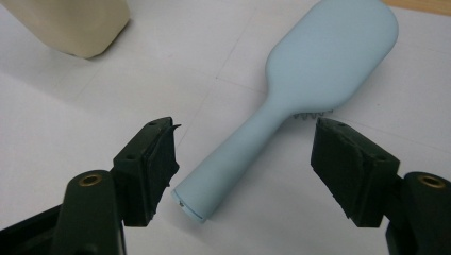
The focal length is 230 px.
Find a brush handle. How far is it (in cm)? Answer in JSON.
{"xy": [199, 193], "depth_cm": 14.5}
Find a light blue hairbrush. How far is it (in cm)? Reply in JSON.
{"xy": [324, 57], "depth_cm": 17.0}
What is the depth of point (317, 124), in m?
0.100
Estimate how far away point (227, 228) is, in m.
0.163
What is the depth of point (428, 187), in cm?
6.4
